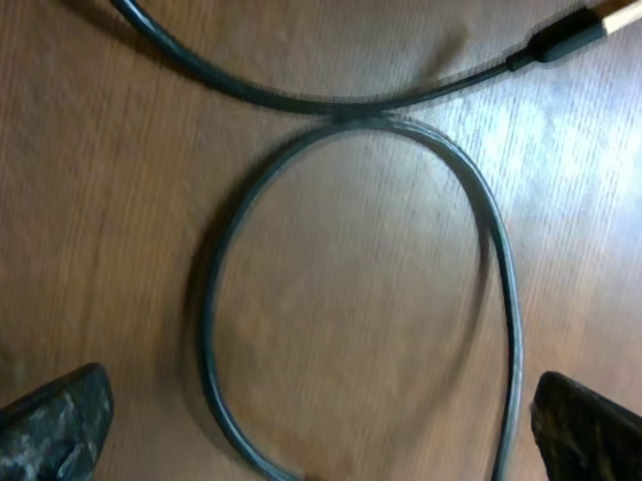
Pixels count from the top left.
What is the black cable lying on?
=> A brown wood-grain surface
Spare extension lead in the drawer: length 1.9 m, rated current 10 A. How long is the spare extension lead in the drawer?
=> 1.9 m
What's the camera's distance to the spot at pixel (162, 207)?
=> 15 cm
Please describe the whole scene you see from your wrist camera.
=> A black cable lies across a brown wood-grain surface, with one stretch curving into a large arch or loop and another stretch touching or crossing its top. A plug with a metallic tip is partly in view at the top right, and dark gripper fingers show at the lower left and right. Light reflects off the surface on the right side.
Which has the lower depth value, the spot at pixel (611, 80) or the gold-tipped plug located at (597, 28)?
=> the gold-tipped plug located at (597, 28)
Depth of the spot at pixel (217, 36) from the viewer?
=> 14 cm
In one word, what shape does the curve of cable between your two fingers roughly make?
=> Loop
